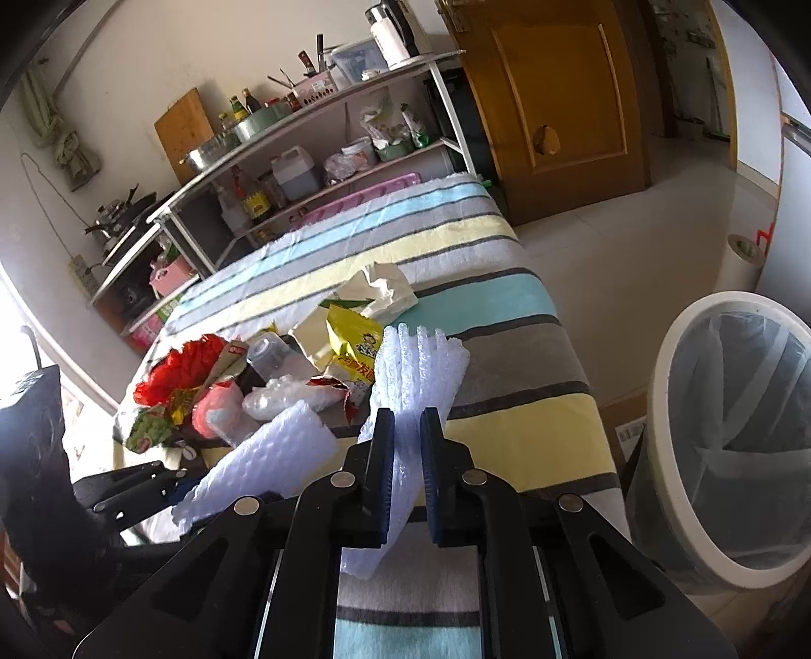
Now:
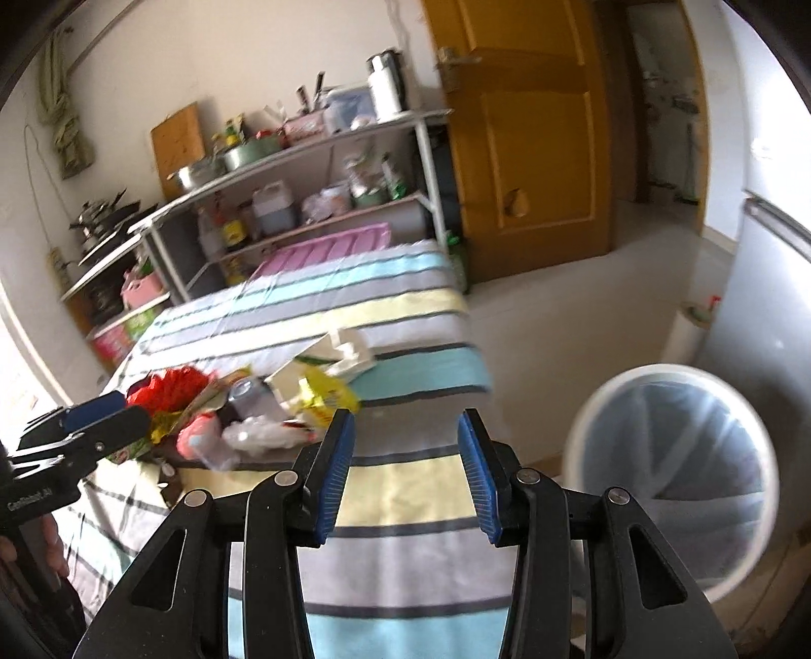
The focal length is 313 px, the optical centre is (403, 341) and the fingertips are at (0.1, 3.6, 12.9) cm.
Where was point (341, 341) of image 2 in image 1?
[374, 277]
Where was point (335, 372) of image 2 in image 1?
[369, 314]
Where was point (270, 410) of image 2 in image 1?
[295, 368]
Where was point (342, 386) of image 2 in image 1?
[379, 329]
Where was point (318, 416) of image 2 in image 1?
[350, 368]
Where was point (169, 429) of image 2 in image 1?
[189, 407]
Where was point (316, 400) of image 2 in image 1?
[346, 348]
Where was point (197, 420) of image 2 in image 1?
[213, 392]
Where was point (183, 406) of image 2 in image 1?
[203, 380]
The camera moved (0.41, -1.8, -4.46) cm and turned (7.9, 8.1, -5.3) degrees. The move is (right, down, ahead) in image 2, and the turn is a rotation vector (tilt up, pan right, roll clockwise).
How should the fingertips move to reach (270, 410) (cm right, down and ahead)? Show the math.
In image 1: (295, 368)
Lens distortion: too large to triangulate
Depth by eye ~ 22.3 cm
Right of the camera ~ -10.3 cm
Down from the camera ~ 5.4 cm
Offset = (right, down, depth) - fingertips = (-10.3, 5.4, 22.3) - (0.1, 3.6, 12.9) = (-10.4, 1.8, 9.4) cm
Between the fingers? no
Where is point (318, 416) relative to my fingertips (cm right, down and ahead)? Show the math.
In image 1: (350, 368)
Lens distortion: too large to triangulate
Depth by eye ~ 20.0 cm
Right of the camera ~ -5.7 cm
Down from the camera ~ 5.1 cm
Offset = (right, down, depth) - fingertips = (-5.7, 5.1, 20.0) - (0.1, 3.6, 12.9) = (-5.8, 1.5, 7.1) cm
Between the fingers? no
